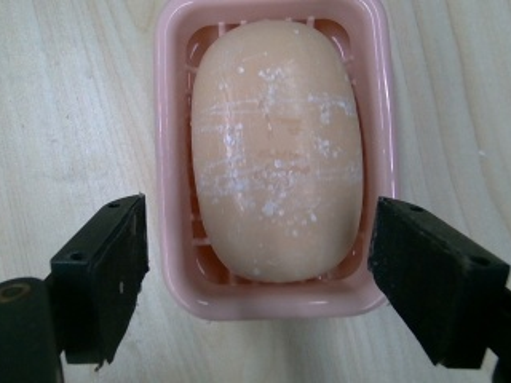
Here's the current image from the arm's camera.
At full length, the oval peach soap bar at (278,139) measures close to 9 cm.
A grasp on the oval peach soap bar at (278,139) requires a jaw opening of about 6 cm.
